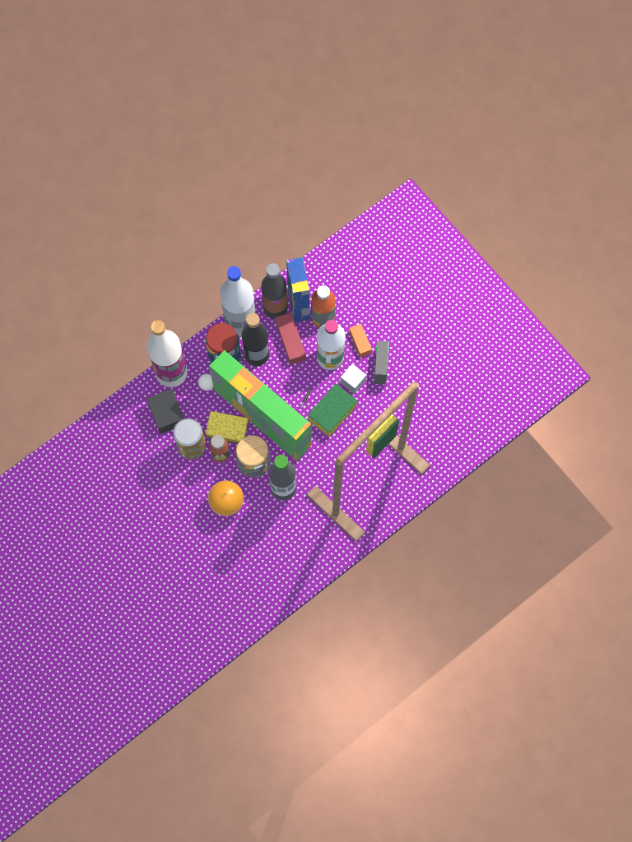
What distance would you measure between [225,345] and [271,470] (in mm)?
321

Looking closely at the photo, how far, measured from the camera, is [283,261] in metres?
4.04

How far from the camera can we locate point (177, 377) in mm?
3178

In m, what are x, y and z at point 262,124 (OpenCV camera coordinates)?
(-0.167, -0.919, 4.179)

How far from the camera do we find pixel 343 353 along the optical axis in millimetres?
3201

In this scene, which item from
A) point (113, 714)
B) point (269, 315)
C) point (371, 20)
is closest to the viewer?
point (113, 714)

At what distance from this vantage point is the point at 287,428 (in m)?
3.02

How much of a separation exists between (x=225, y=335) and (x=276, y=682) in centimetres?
107.2

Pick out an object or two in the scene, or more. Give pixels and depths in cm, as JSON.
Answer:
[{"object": "jar", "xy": [253, 456], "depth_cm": 307.8}, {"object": "bottle", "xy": [282, 478], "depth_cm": 299.7}]

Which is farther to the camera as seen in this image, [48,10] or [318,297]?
[48,10]

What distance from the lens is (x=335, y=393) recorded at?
3186 mm

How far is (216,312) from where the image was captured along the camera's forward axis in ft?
13.10

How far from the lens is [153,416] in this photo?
3.16 m

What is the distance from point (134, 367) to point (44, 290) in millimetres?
368

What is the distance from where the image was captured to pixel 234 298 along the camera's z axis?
10.079 feet

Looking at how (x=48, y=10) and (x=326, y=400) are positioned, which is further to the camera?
(x=48, y=10)

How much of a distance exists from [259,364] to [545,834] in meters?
1.46

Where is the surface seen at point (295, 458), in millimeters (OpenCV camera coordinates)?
(-47, 88, 3160)
